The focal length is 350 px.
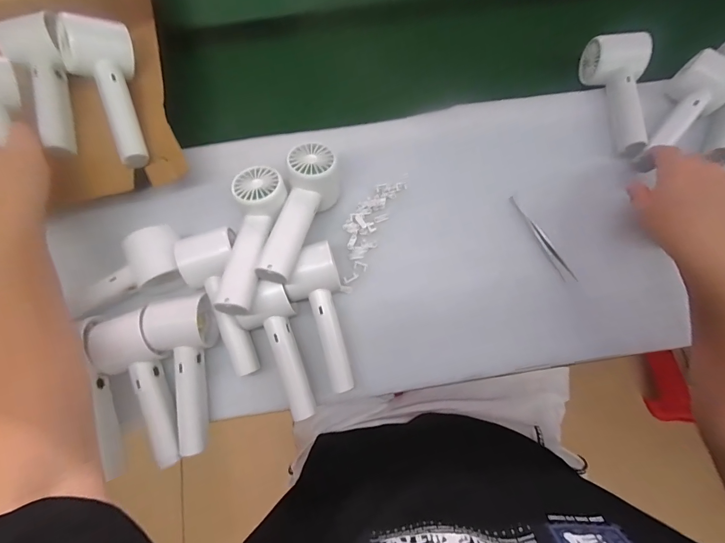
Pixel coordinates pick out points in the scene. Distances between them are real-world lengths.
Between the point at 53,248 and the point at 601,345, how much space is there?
612mm

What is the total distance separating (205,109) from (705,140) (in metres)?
0.680

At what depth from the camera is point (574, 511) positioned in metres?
0.441

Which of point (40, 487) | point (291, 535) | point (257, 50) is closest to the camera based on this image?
point (40, 487)

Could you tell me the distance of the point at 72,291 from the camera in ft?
1.227

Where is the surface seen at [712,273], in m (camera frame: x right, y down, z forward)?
(0.309, 0.002, 0.315)

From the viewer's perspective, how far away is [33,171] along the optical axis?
0.327m

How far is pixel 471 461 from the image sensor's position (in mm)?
543

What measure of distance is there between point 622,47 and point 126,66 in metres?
0.571

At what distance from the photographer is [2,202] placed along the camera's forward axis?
0.299 m

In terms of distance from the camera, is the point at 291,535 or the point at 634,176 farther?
the point at 291,535

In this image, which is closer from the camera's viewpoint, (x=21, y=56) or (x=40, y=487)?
(x=40, y=487)

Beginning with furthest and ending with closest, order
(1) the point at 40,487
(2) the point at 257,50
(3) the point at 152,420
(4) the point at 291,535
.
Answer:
1. (2) the point at 257,50
2. (4) the point at 291,535
3. (3) the point at 152,420
4. (1) the point at 40,487

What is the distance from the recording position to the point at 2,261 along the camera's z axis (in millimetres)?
290

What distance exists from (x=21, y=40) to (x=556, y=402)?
0.809m

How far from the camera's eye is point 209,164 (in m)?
0.437

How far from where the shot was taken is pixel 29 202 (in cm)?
31.6

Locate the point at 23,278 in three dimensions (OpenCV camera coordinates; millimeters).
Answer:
(-288, 6, 299)

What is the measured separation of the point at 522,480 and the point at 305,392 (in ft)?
1.140

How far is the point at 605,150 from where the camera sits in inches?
17.25

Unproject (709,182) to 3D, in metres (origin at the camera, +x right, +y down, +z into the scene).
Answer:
(0.319, -0.082, 0.326)

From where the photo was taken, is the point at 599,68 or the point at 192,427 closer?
the point at 192,427

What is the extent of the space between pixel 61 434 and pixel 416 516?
1.601 feet
